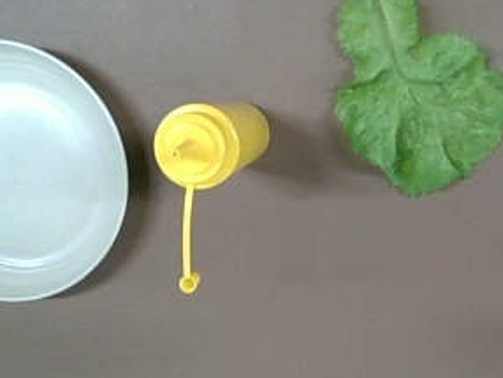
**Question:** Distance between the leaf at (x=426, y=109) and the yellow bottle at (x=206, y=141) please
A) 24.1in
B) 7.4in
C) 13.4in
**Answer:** B

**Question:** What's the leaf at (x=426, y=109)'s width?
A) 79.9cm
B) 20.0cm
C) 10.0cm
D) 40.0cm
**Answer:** C

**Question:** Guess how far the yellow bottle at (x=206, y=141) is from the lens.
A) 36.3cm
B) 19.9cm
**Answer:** A

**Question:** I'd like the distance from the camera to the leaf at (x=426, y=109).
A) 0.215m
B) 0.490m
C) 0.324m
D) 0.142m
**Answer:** B

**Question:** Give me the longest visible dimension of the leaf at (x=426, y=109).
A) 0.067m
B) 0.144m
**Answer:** B

